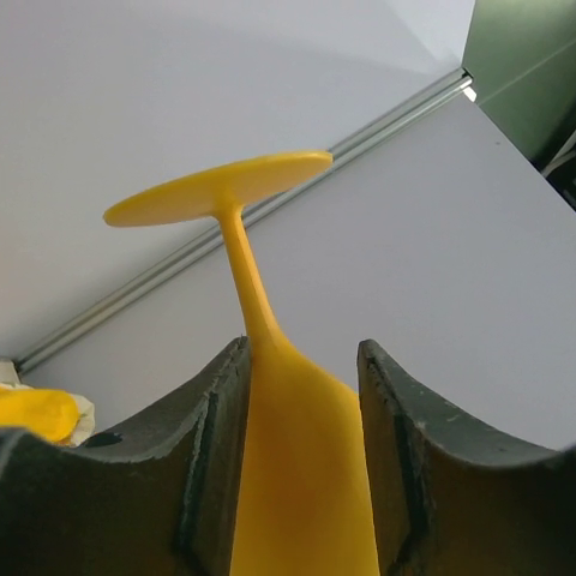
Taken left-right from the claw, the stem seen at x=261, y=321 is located 1.4 cm left.
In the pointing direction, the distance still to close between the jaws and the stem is 0.5 cm.
